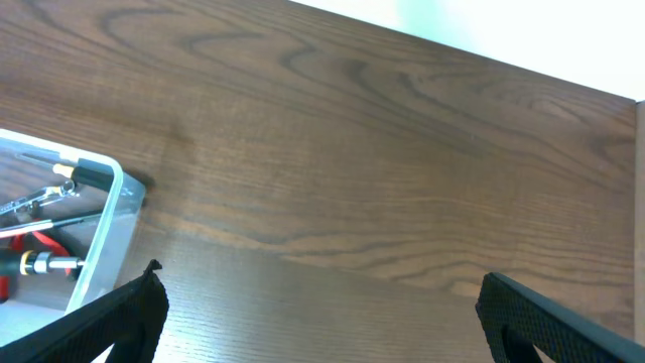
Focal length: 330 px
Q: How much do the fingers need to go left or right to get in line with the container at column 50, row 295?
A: Approximately 11.9 inches to the left.
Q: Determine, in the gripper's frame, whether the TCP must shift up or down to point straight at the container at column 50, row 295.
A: Go down.
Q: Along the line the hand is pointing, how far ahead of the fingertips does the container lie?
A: 8.0 inches in the pointing direction.
